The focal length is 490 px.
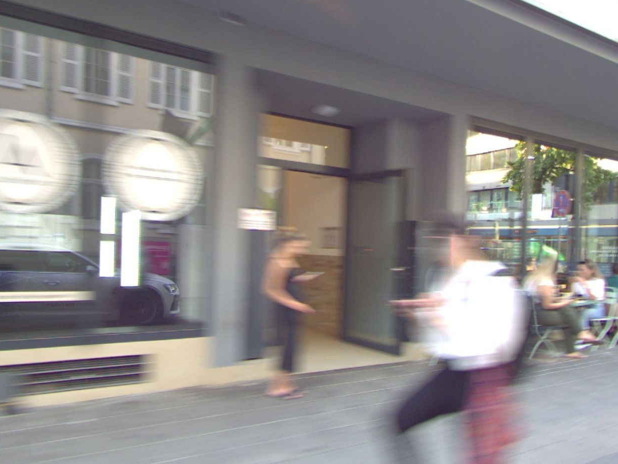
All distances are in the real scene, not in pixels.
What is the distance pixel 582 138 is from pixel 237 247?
6629 millimetres

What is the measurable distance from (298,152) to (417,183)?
2404mm

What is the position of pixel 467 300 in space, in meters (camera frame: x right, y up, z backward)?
(0.73, -0.31, -2.37)

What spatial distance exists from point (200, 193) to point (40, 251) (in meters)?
1.52

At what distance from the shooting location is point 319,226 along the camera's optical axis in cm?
801

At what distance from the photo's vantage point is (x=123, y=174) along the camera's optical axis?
4.27 meters

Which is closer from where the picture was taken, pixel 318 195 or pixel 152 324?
pixel 152 324

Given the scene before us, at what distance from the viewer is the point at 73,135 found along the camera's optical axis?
9.85 m

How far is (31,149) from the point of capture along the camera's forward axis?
384cm

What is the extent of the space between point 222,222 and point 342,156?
3.33m

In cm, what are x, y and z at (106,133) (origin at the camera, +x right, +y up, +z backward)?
(-365, 171, -857)

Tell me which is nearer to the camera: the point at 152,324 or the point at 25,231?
the point at 25,231

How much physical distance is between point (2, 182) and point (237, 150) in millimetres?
2123

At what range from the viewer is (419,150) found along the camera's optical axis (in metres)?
7.11

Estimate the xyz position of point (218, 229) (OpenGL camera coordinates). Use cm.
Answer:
(-89, 3, -474)

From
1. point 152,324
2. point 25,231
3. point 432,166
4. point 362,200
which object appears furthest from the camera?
point 362,200

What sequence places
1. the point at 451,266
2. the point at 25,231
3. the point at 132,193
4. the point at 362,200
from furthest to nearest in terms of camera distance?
the point at 362,200 > the point at 132,193 > the point at 25,231 > the point at 451,266

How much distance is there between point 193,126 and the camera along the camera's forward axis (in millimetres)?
5121

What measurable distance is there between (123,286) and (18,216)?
3571mm

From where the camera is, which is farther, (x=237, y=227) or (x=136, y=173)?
(x=237, y=227)

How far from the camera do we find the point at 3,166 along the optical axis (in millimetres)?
3702

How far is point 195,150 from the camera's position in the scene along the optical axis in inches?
197

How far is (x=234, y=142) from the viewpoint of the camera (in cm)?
485
